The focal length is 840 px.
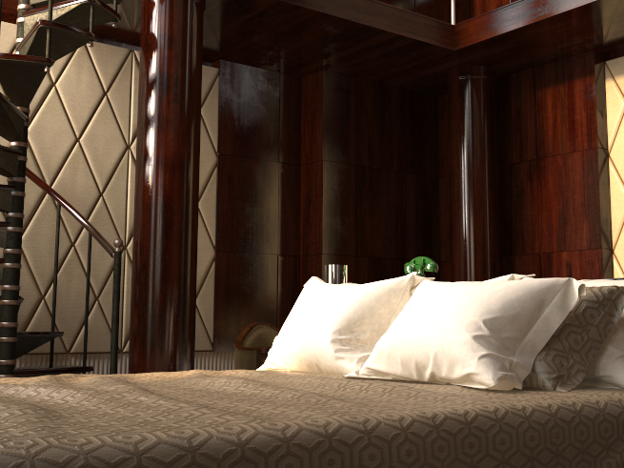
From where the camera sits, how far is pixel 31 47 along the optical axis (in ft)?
12.6

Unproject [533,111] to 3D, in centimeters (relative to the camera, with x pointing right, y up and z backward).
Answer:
(144, 80, -542)

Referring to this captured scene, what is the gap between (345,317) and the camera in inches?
91.1

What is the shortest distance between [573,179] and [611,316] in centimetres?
330

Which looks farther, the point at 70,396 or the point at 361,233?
the point at 361,233

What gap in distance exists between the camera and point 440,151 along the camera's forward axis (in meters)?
6.09

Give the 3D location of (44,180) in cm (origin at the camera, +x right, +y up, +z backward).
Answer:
(-145, 29, -464)

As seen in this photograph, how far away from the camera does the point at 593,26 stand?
4676 millimetres

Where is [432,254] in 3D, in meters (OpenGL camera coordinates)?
(0.85, -0.14, -5.97)

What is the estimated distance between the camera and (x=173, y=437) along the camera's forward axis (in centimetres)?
112

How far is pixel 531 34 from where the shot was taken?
4832 millimetres

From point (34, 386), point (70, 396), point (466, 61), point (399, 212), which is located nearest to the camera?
point (70, 396)

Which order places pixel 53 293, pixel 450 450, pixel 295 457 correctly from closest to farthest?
pixel 295 457, pixel 450 450, pixel 53 293

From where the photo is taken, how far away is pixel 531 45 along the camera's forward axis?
197 inches

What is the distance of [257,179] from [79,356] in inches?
61.6

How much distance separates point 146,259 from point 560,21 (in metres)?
2.59

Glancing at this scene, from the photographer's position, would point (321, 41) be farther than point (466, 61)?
No

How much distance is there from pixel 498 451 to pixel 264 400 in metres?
0.43

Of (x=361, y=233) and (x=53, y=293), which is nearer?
(x=53, y=293)

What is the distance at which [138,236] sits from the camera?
4042 mm

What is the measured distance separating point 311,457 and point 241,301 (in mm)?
4105

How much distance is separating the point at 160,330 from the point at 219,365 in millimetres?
1294

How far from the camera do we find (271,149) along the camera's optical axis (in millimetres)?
5528
